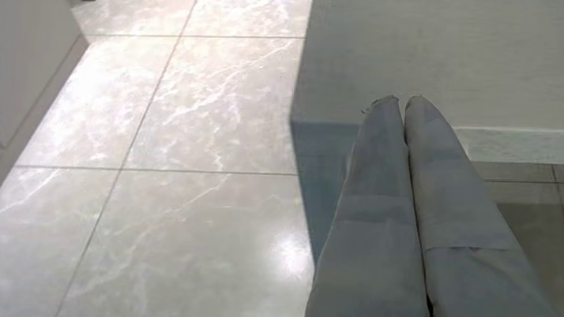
> Looking at this photo, what's the depth of the spot at x=117, y=24? Tell me briefly.
The spot at x=117, y=24 sits 1.97 m from the camera.
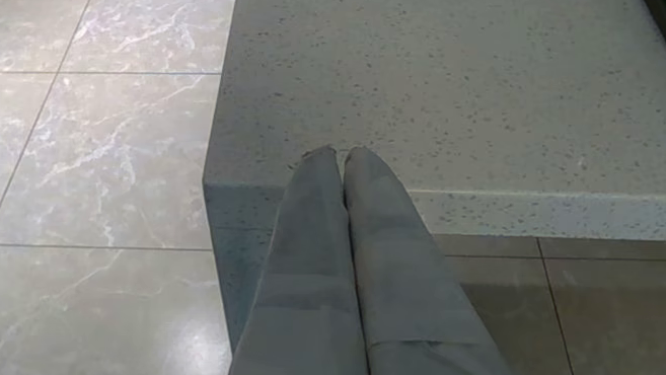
> Looking at this photo, what's the depth of the spot at x=98, y=16? Tell me briefly.
The spot at x=98, y=16 sits 1.98 m from the camera.
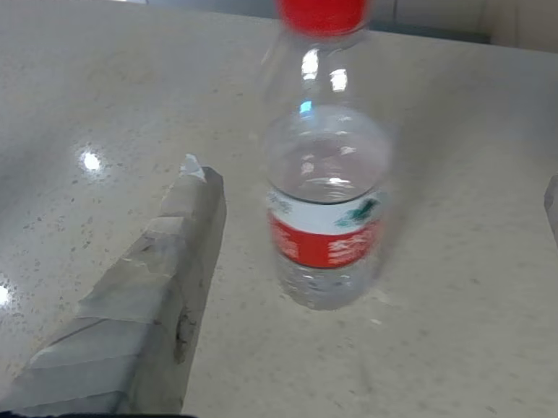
> Looking at this photo, what's the depth of the spot at x=9, y=136? Tell me briefly.
The spot at x=9, y=136 sits 0.43 m from the camera.
